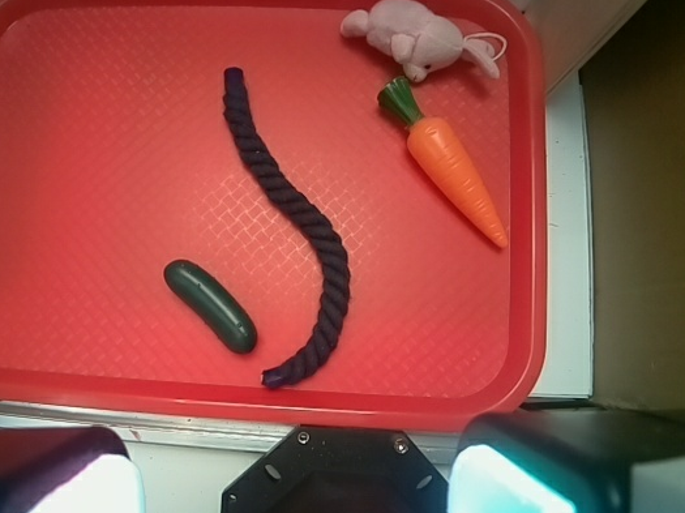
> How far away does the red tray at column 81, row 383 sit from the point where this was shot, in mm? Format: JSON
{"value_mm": 281}
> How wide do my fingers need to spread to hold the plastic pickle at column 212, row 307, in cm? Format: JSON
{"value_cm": 2.3}
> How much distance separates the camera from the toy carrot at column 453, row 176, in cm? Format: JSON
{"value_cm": 27.3}
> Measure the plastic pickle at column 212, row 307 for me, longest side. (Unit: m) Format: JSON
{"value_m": 0.075}
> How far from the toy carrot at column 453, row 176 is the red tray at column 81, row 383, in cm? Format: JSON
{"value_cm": 27.7}
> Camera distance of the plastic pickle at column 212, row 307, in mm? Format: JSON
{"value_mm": 272}
